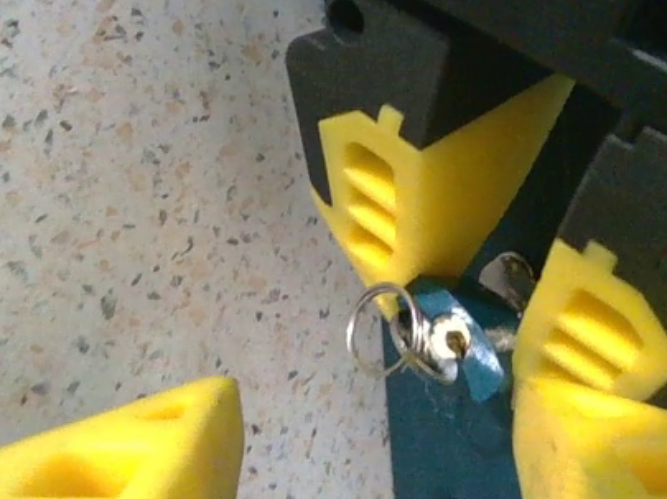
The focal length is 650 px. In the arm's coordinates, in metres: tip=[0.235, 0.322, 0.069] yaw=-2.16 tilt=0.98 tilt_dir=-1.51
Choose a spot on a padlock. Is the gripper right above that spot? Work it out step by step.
Padlock: at (468, 364)
Spot straight below the gripper: (156, 351)
Error right in the image ≈ 0.027 m
Error up in the image ≈ 0.001 m
Image right, in the arm's axes = (cos(yaw), sin(yaw)) = (cos(-2.16), sin(-2.16)) = (-0.556, -0.831)
Image up, in the arm's axes = (-sin(yaw), cos(yaw)) = (0.831, -0.556)
Move = error right * image right + error up * image up = 0.027 * (-0.556, -0.831) + 0.001 * (0.831, -0.556) = (-0.014, -0.023) m
Goal = tip + move = (0.235, 0.322) + (-0.014, -0.023) = (0.221, 0.299) m
Length of the move = sqrt((-0.014)^2 + (-0.023)^2) = 0.027 m
Lined up (within 0.02 m)? 0.027 >= 0.02, so no
